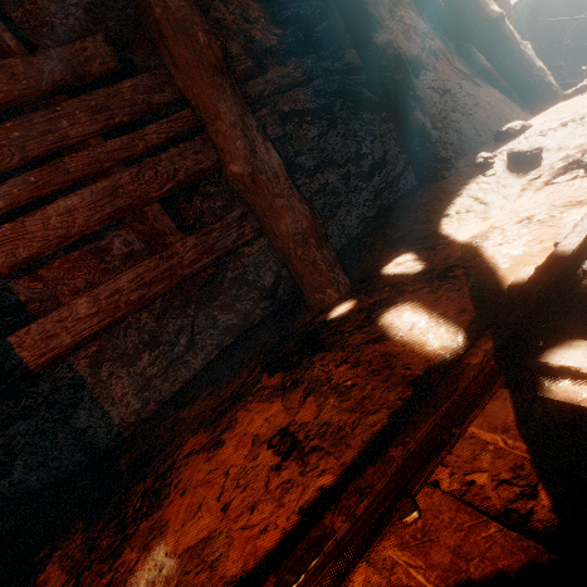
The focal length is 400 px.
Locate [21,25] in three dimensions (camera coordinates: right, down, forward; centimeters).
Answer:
(-182, -180, 250)

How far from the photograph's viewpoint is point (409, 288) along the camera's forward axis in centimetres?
225

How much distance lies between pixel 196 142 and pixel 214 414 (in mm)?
1697

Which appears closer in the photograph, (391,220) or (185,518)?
(185,518)

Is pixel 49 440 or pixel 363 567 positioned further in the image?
pixel 49 440

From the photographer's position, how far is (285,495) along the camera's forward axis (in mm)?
1423

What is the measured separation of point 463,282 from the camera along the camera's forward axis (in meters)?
2.06

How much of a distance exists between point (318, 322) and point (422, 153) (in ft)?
7.30

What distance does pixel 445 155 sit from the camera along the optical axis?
12.1ft

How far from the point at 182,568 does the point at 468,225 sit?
2643 millimetres

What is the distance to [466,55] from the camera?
4.45 metres

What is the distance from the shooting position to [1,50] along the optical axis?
7.02 ft

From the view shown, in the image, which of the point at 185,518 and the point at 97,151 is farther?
the point at 97,151

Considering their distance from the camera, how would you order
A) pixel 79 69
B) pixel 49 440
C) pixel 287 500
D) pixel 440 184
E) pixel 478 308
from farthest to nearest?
pixel 440 184
pixel 49 440
pixel 79 69
pixel 478 308
pixel 287 500

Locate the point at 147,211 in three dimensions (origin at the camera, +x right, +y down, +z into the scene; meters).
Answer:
(-0.93, -0.53, 2.52)

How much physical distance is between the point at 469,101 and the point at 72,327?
424 cm

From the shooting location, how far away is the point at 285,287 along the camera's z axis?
363 cm

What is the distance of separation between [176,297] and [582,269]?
108 inches

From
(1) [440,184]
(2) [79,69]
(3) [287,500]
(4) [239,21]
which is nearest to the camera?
(3) [287,500]

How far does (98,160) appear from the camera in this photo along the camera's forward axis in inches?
91.6

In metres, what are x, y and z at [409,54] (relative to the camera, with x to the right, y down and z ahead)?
(1.04, -2.15, 3.40)

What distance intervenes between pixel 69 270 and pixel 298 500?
2344mm

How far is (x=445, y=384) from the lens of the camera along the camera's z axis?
138cm
